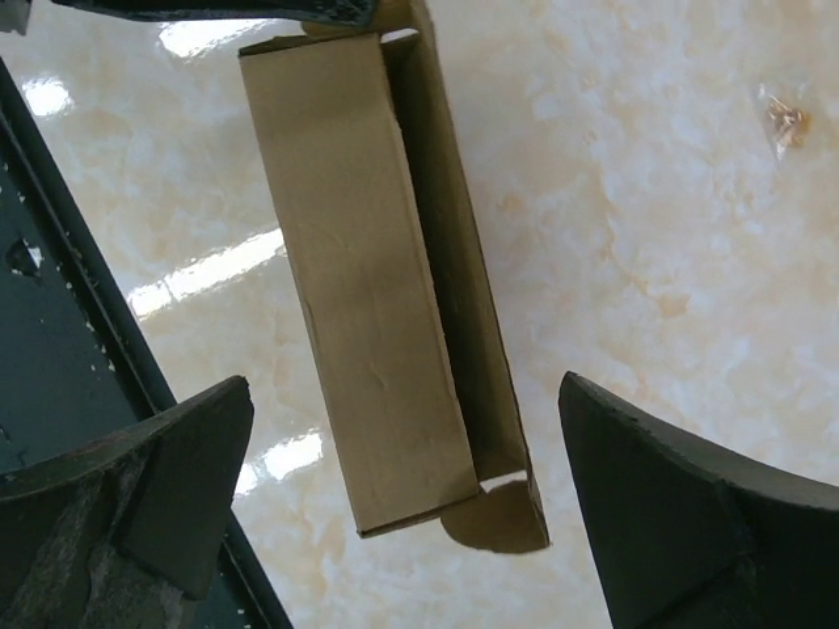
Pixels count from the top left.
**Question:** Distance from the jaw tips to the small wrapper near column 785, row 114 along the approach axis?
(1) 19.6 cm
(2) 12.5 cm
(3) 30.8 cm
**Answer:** (1) 19.6 cm

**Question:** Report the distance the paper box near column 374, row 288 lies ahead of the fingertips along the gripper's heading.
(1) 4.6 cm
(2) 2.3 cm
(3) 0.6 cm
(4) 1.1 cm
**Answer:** (1) 4.6 cm

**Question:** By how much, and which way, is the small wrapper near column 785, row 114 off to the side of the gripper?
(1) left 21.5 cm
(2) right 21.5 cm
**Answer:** (2) right 21.5 cm

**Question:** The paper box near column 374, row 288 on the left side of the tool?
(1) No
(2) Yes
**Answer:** (2) Yes

